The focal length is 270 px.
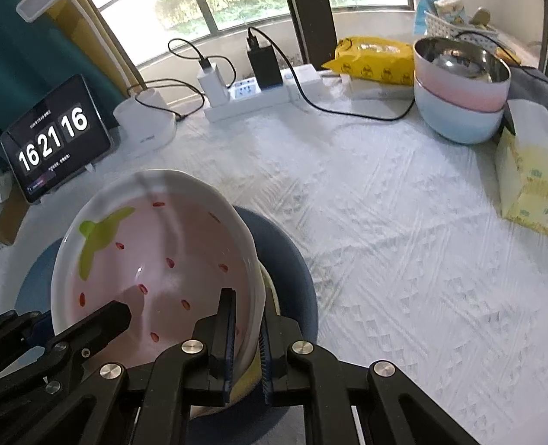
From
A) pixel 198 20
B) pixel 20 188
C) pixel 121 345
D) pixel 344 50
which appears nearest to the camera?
pixel 121 345

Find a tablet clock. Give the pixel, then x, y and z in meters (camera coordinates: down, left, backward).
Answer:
(58, 137), at (-0.167, 0.406, -0.365)

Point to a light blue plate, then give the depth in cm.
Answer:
[36, 284], 24.8 cm

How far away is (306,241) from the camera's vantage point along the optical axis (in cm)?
24.1

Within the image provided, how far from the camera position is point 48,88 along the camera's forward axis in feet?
1.138

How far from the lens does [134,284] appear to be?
149 millimetres

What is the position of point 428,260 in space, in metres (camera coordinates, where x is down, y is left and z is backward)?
(0.032, -0.134, -0.201)

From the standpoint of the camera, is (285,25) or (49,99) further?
(285,25)

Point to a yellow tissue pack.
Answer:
[538, 180]

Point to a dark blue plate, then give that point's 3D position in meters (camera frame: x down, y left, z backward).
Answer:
(291, 280), at (0.031, -0.010, -0.140)

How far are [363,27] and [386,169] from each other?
1745mm

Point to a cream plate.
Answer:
(270, 289)

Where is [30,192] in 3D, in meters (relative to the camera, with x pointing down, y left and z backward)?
(-0.066, 0.501, -0.378)

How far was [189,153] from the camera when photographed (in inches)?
14.18

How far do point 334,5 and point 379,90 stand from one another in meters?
1.743

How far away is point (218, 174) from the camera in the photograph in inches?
12.60

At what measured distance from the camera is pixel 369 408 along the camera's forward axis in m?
0.063

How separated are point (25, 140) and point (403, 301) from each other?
0.659 meters

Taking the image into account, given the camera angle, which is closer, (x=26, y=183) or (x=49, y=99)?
(x=49, y=99)

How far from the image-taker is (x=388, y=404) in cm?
5.4

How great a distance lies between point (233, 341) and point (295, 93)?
371 millimetres

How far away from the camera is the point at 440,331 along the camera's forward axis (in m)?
0.166
